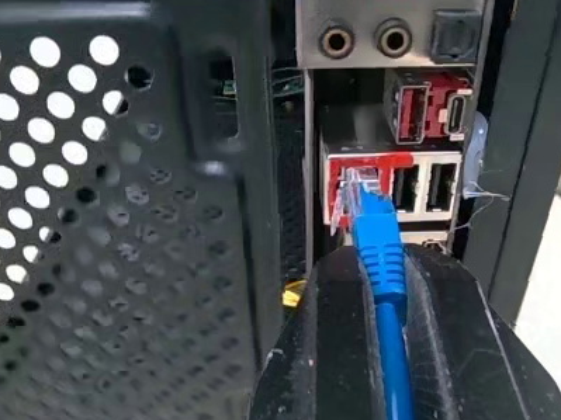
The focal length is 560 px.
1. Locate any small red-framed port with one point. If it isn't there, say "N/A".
column 339, row 169
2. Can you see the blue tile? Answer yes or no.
no
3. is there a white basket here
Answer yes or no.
no
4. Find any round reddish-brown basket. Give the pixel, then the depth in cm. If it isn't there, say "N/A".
N/A
